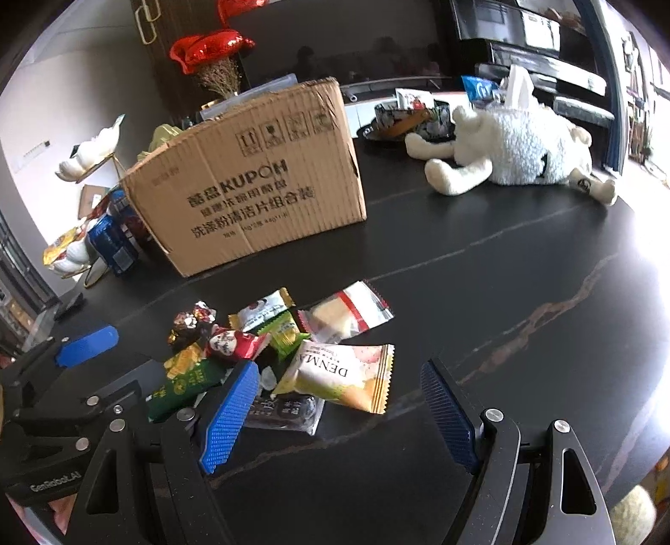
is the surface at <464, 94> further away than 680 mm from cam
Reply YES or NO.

YES

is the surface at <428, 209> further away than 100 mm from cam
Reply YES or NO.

YES

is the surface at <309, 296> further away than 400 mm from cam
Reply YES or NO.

NO

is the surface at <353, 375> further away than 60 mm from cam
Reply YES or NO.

YES

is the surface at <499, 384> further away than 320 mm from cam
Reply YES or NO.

NO

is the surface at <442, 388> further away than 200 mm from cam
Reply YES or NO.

NO

